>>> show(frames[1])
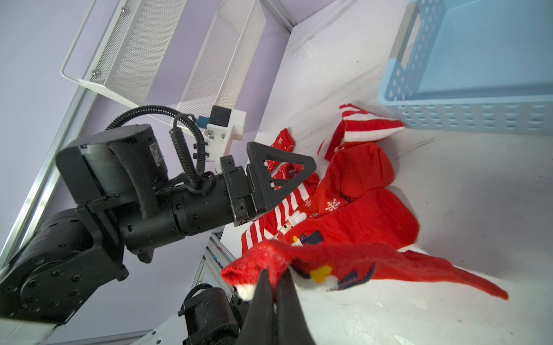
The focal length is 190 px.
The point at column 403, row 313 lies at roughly 0.234 m from the camera.
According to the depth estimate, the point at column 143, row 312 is 0.548 m from the camera.
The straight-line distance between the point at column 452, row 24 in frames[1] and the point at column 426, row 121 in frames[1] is 0.165 m.
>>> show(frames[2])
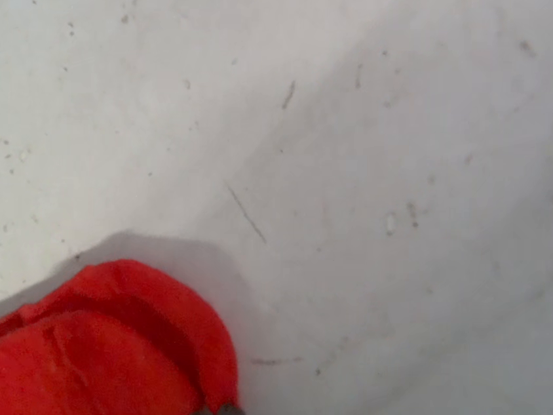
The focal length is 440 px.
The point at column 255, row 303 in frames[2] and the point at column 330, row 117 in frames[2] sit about 0.042 m from each other.
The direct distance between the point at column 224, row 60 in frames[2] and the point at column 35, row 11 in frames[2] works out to 0.054 m.
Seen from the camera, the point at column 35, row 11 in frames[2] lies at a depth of 0.106 m.
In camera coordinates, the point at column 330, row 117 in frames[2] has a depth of 0.098 m.
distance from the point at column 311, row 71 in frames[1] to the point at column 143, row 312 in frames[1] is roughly 0.780 m
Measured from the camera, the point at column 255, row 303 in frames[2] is 0.101 m away.
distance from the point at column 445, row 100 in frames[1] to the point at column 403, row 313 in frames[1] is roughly 0.232 m
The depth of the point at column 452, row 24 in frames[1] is 0.291 m.
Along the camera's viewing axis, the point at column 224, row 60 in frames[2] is 0.100 m out.
